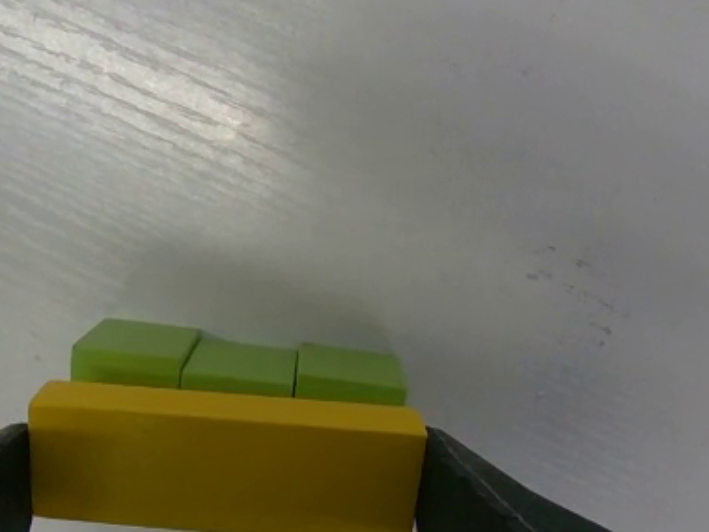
<question>Would you need to add to the yellow bar's x-coordinate to reach the centre's x?</question>
<answer>yes</answer>
<question>If the image is split into two equal columns numbered 0 and 1 from the right, which holds the yellow bar, column 1 or column 0?</question>
<answer>column 1</answer>
